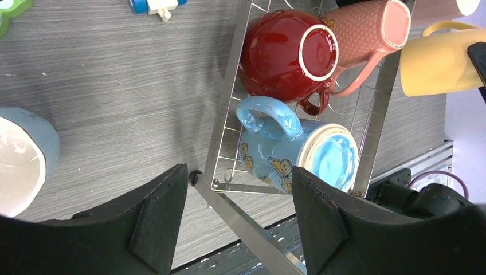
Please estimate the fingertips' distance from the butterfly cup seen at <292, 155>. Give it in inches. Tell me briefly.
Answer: From the fingertips, the distance to the butterfly cup seen at <292, 155> comes to 3.7 in.
